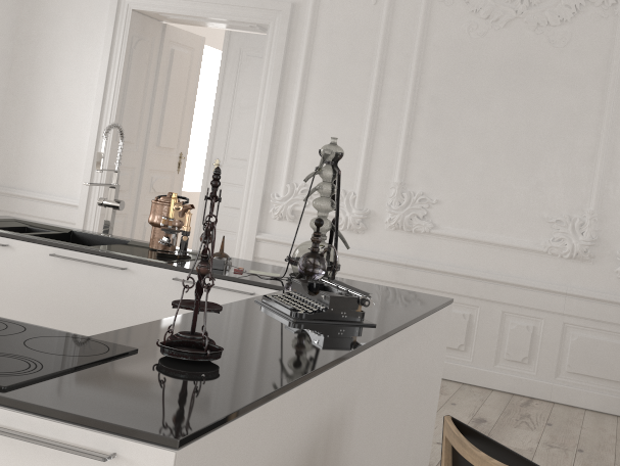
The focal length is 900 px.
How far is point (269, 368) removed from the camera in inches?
92.5

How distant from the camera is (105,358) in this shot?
7.25ft

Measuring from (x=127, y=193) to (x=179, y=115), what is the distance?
2.99ft

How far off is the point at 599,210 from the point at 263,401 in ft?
15.2

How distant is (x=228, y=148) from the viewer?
7.73 m

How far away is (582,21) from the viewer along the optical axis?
20.2 feet

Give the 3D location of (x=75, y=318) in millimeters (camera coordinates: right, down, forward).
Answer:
(-1033, 371, 4159)

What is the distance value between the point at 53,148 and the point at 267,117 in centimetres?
192

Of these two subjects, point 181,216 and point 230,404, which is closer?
point 230,404

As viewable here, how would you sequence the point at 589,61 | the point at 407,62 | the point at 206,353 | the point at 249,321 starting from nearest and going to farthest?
1. the point at 206,353
2. the point at 249,321
3. the point at 589,61
4. the point at 407,62

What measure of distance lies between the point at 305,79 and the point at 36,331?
4745 mm

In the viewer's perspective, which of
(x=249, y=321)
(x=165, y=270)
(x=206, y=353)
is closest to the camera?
(x=206, y=353)

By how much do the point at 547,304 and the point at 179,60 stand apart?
397 centimetres

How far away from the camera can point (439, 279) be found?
6.54 m

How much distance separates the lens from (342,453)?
2.79m

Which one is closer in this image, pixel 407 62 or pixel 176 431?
pixel 176 431

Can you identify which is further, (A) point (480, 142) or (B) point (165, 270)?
(A) point (480, 142)

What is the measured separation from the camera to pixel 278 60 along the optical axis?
6898 millimetres

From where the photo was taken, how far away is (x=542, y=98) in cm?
627

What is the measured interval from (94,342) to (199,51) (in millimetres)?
6432

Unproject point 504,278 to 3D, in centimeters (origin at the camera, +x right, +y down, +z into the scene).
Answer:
(138, 32, 637)

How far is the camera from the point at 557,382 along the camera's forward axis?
628 cm

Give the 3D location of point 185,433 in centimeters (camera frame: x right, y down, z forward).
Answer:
(-23, 37, 175)
